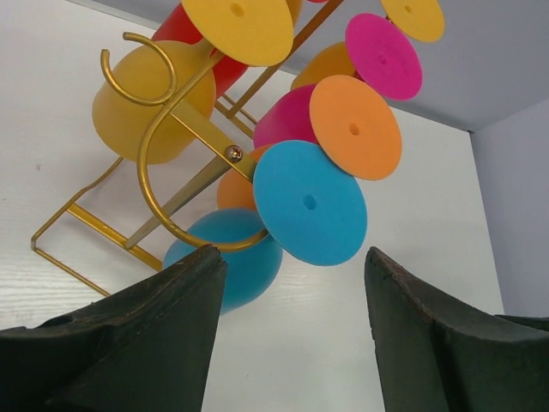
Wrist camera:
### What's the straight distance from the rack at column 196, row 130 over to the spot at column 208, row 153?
38.2 centimeters

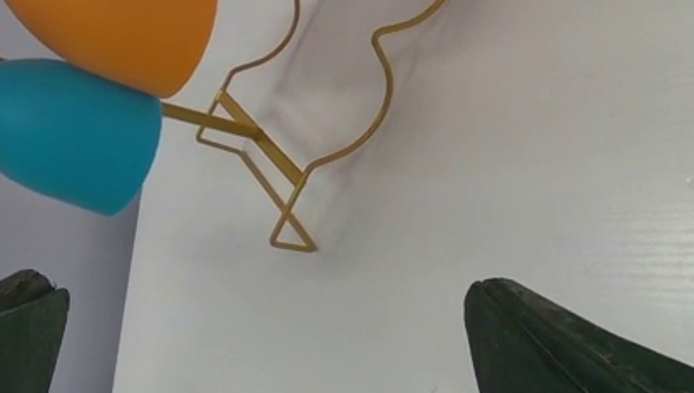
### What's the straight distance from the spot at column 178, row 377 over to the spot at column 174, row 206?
17.5 centimeters

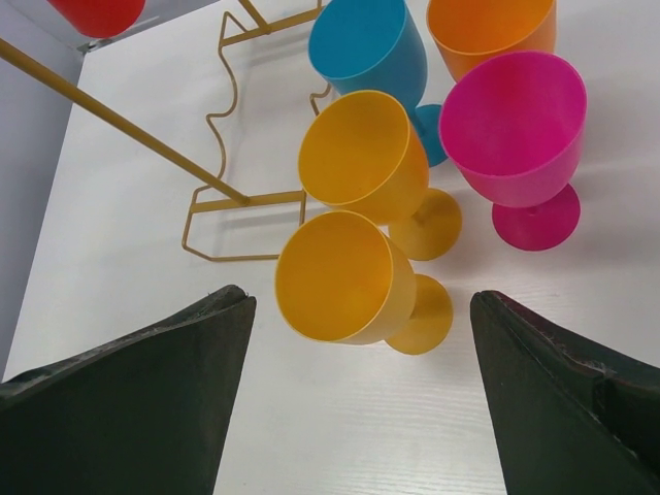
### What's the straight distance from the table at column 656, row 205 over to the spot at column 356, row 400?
31.1 centimeters

